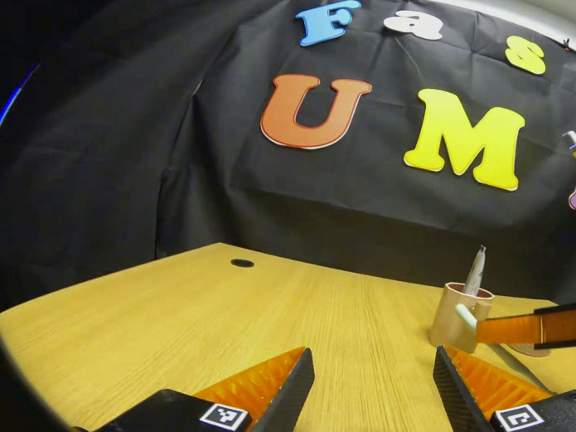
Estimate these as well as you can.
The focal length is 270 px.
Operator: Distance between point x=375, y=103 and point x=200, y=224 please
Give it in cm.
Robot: 64.9cm or so.
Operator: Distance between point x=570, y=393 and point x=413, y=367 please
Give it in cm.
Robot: 23.9cm or so.
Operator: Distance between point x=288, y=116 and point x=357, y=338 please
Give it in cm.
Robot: 68.5cm or so.
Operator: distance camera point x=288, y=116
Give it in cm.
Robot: Roughly 74.6cm from the viewpoint.
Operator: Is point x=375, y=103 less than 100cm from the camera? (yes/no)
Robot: Yes.
